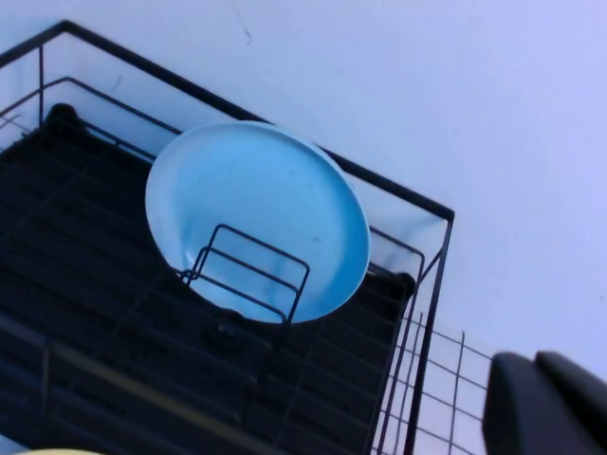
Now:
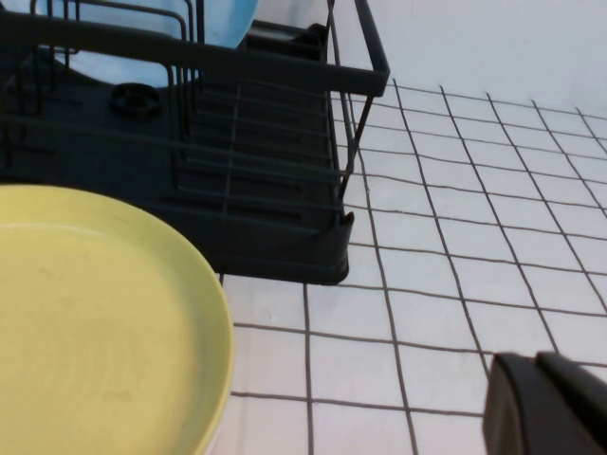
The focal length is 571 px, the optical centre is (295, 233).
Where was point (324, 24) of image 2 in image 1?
[414, 277]
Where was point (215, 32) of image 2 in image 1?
[311, 294]
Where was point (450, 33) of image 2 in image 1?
[527, 317]
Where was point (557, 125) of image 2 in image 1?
hidden
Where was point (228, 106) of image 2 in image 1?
[303, 347]
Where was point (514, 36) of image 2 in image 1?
[587, 338]
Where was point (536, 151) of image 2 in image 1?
out of view
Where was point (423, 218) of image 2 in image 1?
out of view
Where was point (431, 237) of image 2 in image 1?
out of view
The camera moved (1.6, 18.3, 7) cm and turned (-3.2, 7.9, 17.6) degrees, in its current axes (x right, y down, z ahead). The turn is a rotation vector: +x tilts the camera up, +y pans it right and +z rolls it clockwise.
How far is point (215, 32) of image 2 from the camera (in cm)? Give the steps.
In image 1: (311, 294)
Lens distortion: small
Corrected for the turn = (311, 294) rotated by (3.2, -7.9, -17.6) degrees = (246, 267)
Parallax in y = 267 - 32 = 235 px
Pixels from centre = 267 - 233 = 34 px
Depth = (focal length * move down - pixels from centre * move ahead) / parallax = (571 * 18.3 - 34 * 7) / 235 = (10449.3 - 238) / 235 = 10211.3 / 235 = 43.5 cm
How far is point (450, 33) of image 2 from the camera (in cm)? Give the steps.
In image 1: (527, 317)
Lens distortion: small
Corrected for the turn = (527, 317) rotated by (3.2, -7.9, -17.6) degrees = (449, 223)
Parallax in y = 223 - 33 = 190 px
Pixels from centre = 223 - 233 = -10 px
Depth = (focal length * move down - pixels from centre * move ahead) / parallax = (571 * 18.3 - (-10) * 7) / 190 = (10449.3 - (-70)) / 190 = 10519.3 / 190 = 55.4 cm
